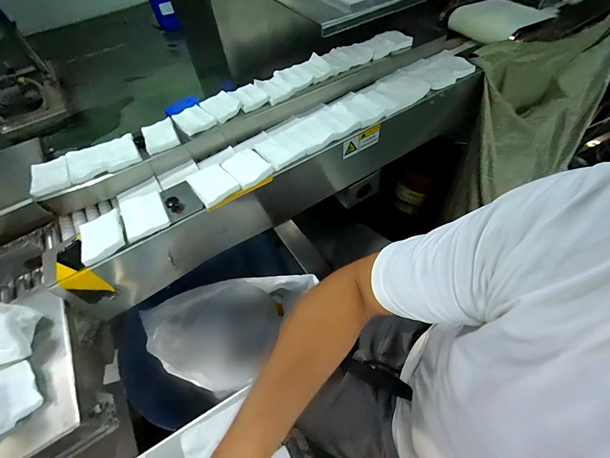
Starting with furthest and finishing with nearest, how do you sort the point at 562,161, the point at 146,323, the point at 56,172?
the point at 562,161 > the point at 146,323 > the point at 56,172

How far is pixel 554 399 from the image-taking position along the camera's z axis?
191mm

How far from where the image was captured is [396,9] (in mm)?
460

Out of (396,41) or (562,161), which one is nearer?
(396,41)

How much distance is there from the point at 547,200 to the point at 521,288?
6.8 cm

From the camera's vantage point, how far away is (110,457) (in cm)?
105.5

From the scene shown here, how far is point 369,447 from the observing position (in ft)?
1.71

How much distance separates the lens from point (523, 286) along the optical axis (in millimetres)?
214

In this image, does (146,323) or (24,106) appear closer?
(146,323)

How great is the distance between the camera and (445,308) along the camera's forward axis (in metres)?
0.28

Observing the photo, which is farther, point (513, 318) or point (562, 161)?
point (562, 161)

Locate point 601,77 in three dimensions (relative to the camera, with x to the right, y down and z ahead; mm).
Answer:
(1027, -523, 1009)

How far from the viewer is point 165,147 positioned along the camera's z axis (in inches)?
24.66

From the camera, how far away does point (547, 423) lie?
7.55 inches

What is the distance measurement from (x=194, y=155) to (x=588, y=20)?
1.25 m

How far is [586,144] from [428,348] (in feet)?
6.07

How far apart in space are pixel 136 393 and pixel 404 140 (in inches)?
45.54

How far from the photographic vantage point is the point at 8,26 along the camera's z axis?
180.5cm

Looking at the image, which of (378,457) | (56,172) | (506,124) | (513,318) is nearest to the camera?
(513,318)

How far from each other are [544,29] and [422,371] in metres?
0.97

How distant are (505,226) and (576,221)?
4.3cm

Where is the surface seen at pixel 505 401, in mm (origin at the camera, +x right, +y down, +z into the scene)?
(152, 131, 222)

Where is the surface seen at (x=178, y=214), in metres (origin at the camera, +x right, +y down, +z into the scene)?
(-0.226, -0.027, 0.521)
